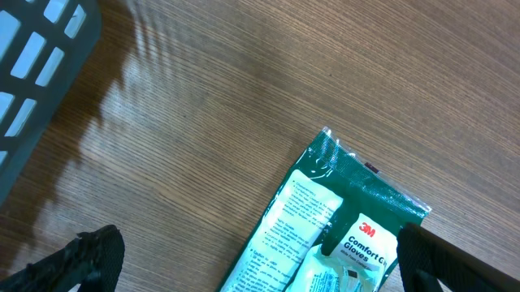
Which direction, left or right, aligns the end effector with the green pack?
Right.
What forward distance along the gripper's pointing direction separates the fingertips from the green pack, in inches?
4.5 inches.
